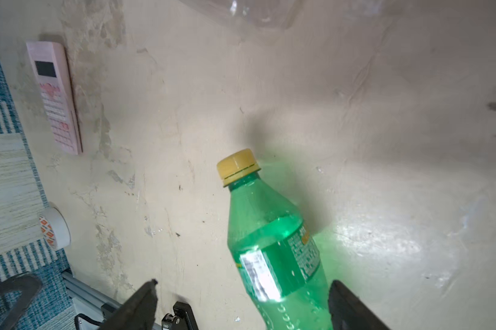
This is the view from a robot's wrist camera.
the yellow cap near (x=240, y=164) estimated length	1 inch
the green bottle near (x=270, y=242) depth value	5 inches
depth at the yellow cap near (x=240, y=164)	6 inches
